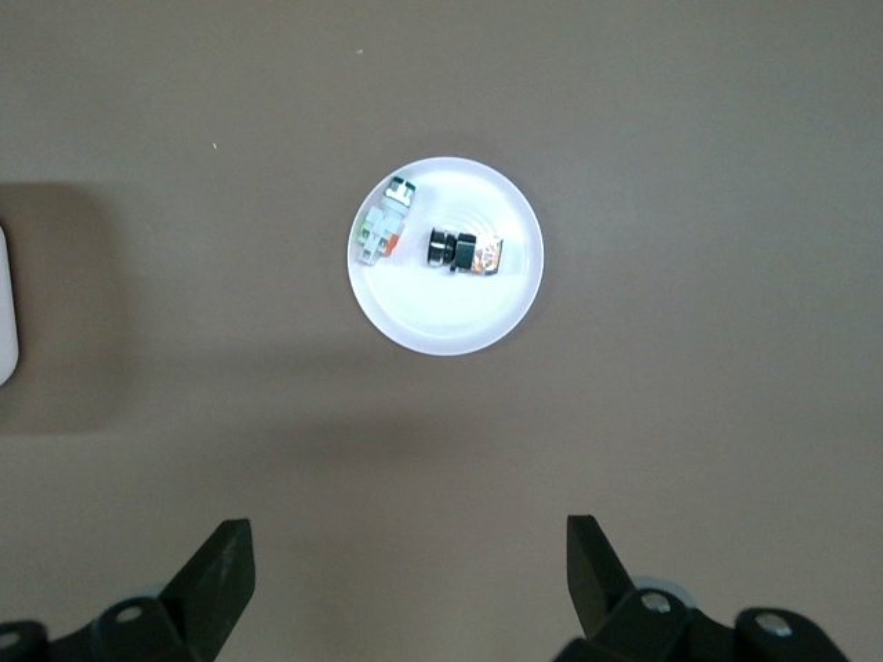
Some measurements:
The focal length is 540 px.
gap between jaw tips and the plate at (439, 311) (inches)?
14.3 in

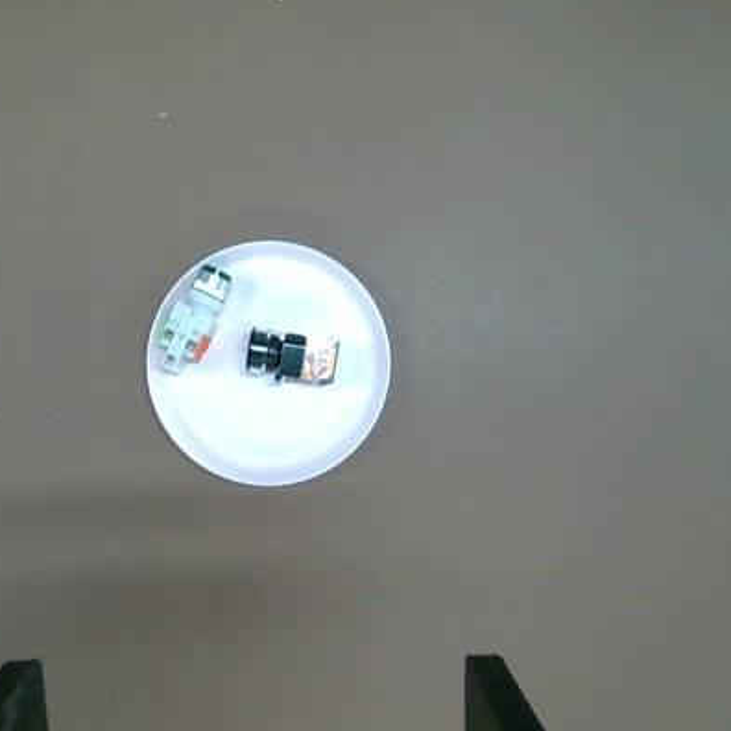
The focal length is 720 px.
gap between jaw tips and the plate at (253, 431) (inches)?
15.4 in

